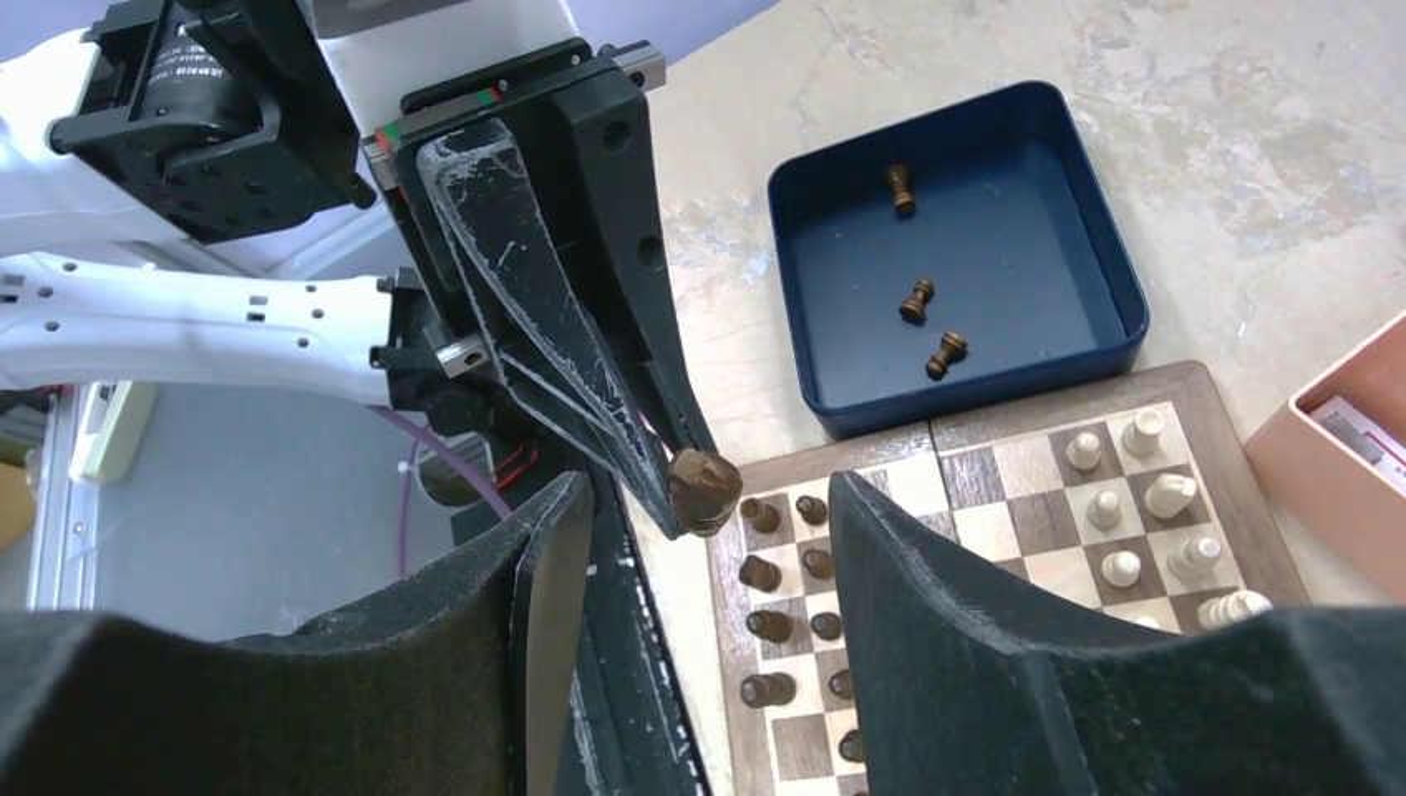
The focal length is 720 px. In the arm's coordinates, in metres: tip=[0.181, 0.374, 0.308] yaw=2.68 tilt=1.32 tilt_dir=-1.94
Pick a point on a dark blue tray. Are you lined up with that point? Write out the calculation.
Dark blue tray: at (1008, 236)
Going straight down, the gripper lands at: (899, 633)
Offset right in the image ≈ 0.094 m
Offset up in the image ≈ 0.238 m
Image right, in the arm's axes = (cos(yaw), sin(yaw)) = (cos(2.68), sin(2.68)) = (-0.895, 0.445)
Image up, in the arm's axes = (-sin(yaw), cos(yaw)) = (-0.445, -0.895)
Move = offset right * image right + offset up * image up = 0.094 * (-0.895, 0.445) + 0.238 * (-0.445, -0.895) = (-0.190, -0.171) m
Goal = tip + move = (0.181, 0.374) + (-0.190, -0.171) = (-0.009, 0.203) m
Length of the move = sqrt((-0.190)^2 + (-0.171)^2) = 0.256 m
Lined up (within 0.02 m)? 0.256 >= 0.02, so no
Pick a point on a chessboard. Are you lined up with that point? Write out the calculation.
Chessboard: at (974, 468)
Going straight down, the gripper lands at: (899, 633)
Offset right in the image ≈ 0.052 m
Offset up in the image ≈ 0.082 m
Image right, in the arm's axes = (cos(yaw), sin(yaw)) = (cos(2.68), sin(2.68)) = (-0.895, 0.445)
Image up, in the arm's axes = (-sin(yaw), cos(yaw)) = (-0.445, -0.895)
Move = offset right * image right + offset up * image up = 0.052 * (-0.895, 0.445) + 0.082 * (-0.445, -0.895) = (-0.083, -0.050) m
Goal = tip + move = (0.181, 0.374) + (-0.083, -0.050) = (0.098, 0.324) m
Length of the move = sqrt((-0.083)^2 + (-0.050)^2) = 0.097 m
Lined up (within 0.02 m)? 0.097 >= 0.02, so no
